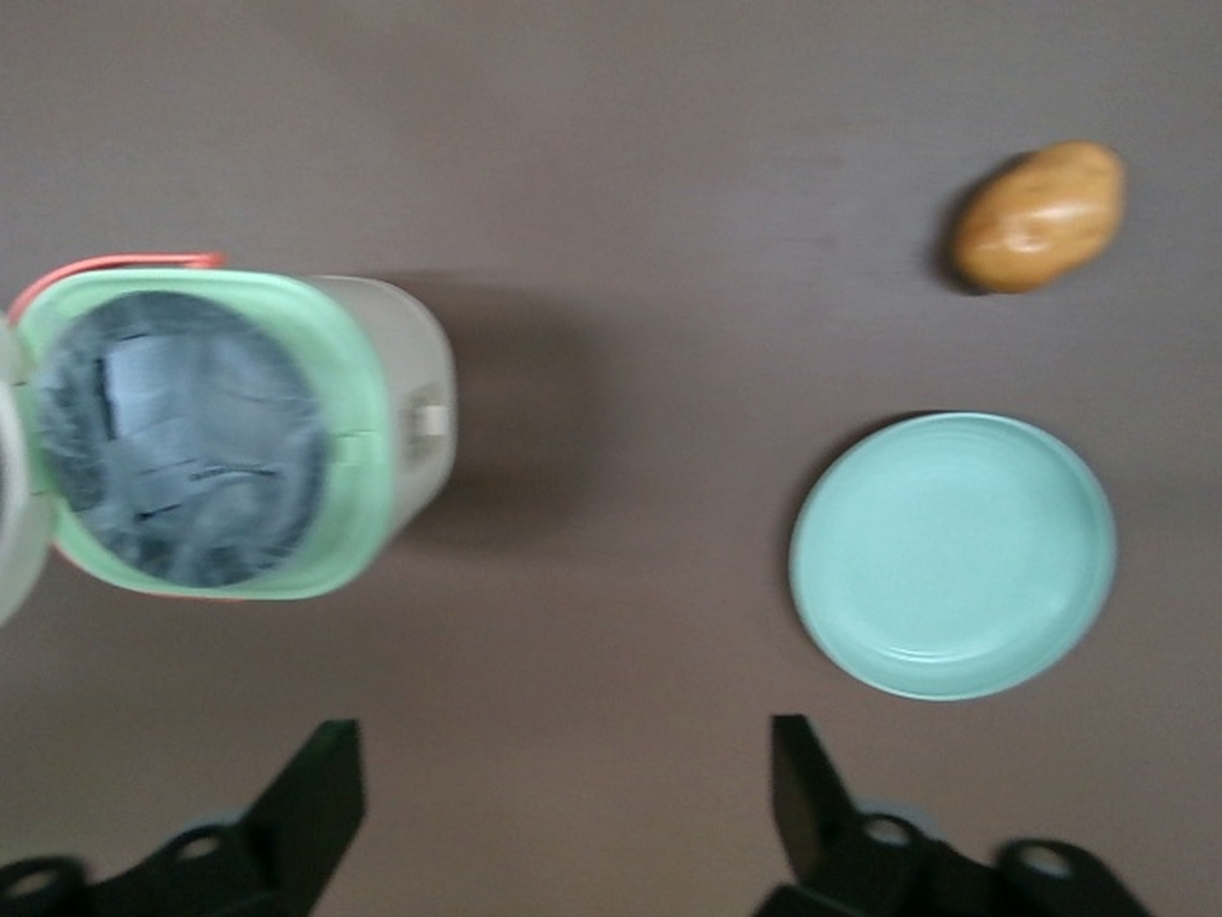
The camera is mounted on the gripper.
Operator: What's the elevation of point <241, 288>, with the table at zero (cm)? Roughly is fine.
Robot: 17 cm.
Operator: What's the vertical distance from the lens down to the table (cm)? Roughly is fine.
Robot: 49 cm.
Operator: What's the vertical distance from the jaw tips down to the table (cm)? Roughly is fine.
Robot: 35 cm.
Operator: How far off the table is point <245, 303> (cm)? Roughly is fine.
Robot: 18 cm.
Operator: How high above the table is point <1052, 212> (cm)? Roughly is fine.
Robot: 5 cm.
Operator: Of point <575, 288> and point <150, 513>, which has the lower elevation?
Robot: Point <575, 288>.
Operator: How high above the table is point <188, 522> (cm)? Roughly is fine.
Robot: 19 cm.
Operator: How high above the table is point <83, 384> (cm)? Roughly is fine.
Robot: 19 cm.
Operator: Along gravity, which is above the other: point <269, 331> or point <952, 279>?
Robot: Point <269, 331>.
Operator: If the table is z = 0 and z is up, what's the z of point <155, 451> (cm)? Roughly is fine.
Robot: 19 cm.
